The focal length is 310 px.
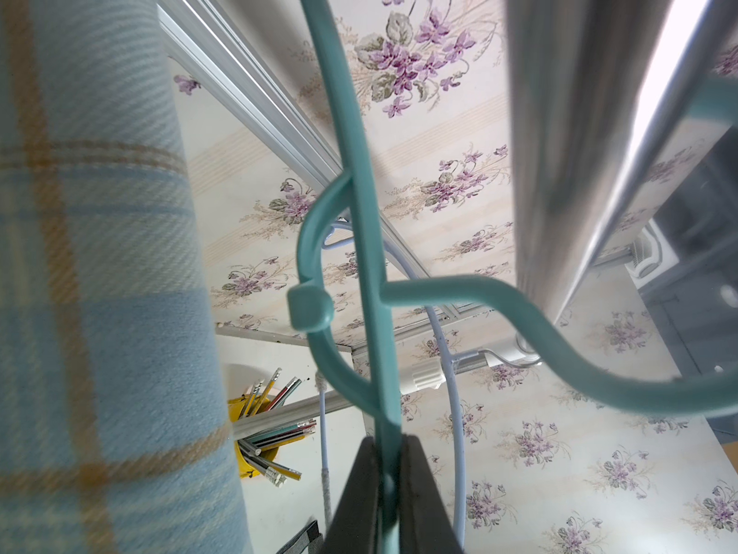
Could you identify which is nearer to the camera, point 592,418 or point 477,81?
point 477,81

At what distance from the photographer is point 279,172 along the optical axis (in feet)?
1.162

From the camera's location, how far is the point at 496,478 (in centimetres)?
92.8

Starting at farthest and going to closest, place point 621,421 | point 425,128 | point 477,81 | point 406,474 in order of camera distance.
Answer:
1. point 621,421
2. point 425,128
3. point 477,81
4. point 406,474

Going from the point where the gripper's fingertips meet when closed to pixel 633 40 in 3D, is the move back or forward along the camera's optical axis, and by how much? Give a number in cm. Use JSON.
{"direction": "back", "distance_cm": 6.5}

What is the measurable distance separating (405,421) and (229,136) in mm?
1004

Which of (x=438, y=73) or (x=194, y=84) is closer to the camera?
(x=194, y=84)

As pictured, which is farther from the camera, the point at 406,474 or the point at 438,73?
the point at 438,73

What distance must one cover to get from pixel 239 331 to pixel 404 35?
605mm

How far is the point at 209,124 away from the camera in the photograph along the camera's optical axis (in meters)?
0.284

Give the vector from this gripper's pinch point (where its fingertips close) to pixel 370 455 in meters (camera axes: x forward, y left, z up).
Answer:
(-0.012, 0.007, 0.005)

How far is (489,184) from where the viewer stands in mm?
465

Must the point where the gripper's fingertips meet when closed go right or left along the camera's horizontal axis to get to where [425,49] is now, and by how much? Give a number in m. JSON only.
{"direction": "right", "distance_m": 0.041}

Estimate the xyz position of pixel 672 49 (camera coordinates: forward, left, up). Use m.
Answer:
(0.031, -0.033, 0.023)

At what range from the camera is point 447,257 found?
0.672 meters

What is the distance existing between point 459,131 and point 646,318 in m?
0.931

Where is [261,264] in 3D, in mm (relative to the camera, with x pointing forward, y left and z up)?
(513, 171, 20)

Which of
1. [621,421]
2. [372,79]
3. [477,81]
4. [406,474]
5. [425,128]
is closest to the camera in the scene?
[406,474]

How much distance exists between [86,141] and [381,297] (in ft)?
0.358

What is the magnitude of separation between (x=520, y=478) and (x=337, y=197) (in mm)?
1109

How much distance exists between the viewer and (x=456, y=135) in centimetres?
35.8

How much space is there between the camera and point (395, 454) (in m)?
0.081

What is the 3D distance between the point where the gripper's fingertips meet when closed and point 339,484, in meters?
0.841

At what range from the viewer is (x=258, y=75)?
0.212 m

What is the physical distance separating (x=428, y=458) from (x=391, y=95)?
1.035 meters

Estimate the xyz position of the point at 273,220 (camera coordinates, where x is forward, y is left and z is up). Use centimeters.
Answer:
(42.6, 12.6, 7.1)

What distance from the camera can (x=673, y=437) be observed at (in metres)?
0.786
